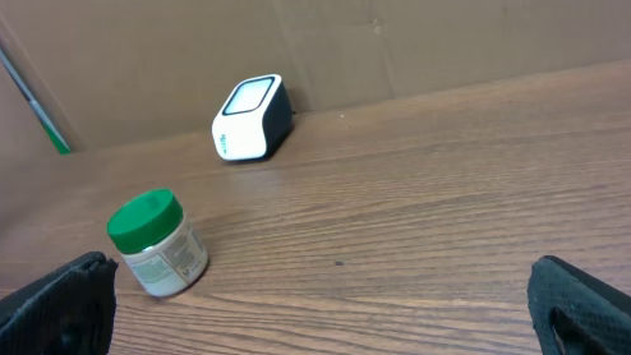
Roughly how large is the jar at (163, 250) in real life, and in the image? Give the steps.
True size ~ 10.0 cm
Endpoints: (132, 199), (186, 287)
Size in the image = sqrt((186 - 132)**2 + (287 - 199)**2) = 103 px
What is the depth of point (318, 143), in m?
0.590
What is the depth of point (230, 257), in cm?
42.1
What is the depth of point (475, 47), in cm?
57.5
